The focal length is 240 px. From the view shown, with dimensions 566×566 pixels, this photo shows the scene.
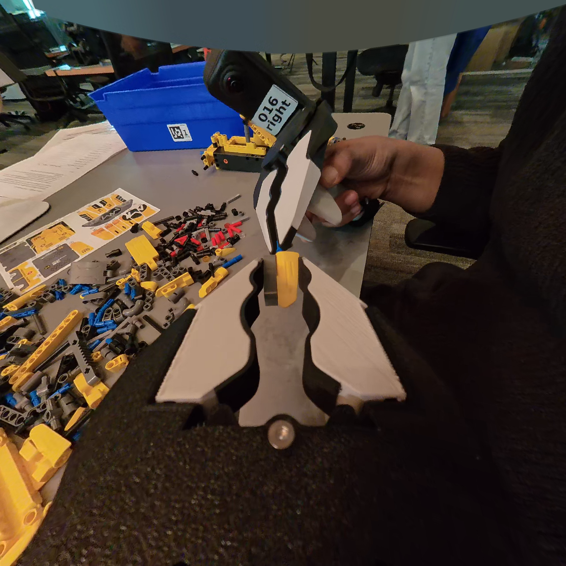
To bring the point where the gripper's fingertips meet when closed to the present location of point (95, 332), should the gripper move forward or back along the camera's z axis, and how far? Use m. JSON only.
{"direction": "forward", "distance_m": 0.069}

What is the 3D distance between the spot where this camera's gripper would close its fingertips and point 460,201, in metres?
0.245

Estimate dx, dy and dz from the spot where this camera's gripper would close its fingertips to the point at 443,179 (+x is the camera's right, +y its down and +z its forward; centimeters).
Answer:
(17.9, -10.2, 11.3)

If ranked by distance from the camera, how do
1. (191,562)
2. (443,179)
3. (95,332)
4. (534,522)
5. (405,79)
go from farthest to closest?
(405,79) → (443,179) → (95,332) → (534,522) → (191,562)

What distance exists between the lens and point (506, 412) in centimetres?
15.0

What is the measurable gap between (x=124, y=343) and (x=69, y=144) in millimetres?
653

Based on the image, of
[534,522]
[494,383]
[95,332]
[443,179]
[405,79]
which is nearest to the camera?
[534,522]

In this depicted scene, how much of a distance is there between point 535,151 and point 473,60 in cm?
439.6

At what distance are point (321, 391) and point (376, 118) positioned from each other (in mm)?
584

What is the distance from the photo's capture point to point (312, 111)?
0.193 metres

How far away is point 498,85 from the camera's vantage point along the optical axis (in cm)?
262.0

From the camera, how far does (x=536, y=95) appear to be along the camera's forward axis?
0.582 ft

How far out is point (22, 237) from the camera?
0.340 m

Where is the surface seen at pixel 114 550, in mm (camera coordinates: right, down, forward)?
(-27, 42, 38)

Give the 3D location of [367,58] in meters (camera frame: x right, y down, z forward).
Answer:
(0.610, -1.626, 1.720)

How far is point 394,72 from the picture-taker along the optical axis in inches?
66.65

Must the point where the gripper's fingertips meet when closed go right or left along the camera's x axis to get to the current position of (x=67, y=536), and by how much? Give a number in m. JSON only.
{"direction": "left", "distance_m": 0.036}

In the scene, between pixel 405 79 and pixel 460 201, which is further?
pixel 405 79

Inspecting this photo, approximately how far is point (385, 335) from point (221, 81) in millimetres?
232

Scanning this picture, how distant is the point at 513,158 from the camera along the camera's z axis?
0.656 ft

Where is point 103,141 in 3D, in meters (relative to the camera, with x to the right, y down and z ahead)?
(-0.422, -0.332, 0.559)

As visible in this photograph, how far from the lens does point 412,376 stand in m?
0.069

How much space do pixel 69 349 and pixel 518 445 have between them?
0.341 metres

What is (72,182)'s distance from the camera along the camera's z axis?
0.441 metres

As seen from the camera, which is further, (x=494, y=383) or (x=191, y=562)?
(x=494, y=383)

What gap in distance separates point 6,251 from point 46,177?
9.13 inches

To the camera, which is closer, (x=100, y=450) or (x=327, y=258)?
(x=100, y=450)
